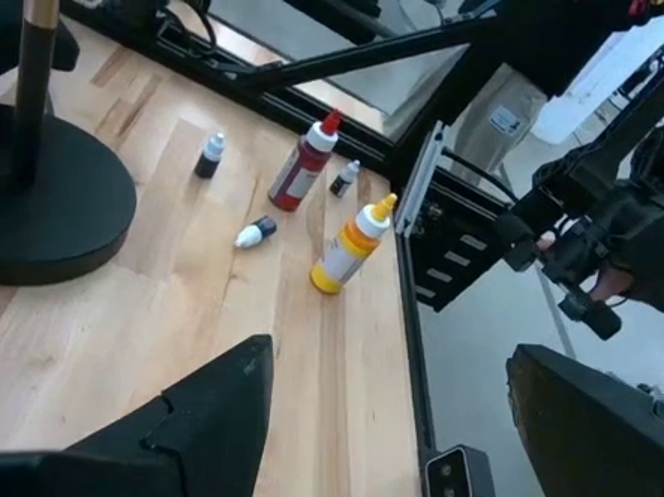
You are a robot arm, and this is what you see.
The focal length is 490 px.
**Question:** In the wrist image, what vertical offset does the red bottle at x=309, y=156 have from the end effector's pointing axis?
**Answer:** Up: 0.3 centimetres

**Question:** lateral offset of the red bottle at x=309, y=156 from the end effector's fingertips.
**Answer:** Left: 5.2 centimetres

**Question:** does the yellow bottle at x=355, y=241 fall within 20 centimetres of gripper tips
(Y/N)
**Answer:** N

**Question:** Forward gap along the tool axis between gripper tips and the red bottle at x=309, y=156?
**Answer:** Around 37.9 centimetres

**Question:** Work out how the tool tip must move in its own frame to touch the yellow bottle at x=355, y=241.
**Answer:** Left: 0.8 centimetres, down: 6.3 centimetres, forward: 31.2 centimetres

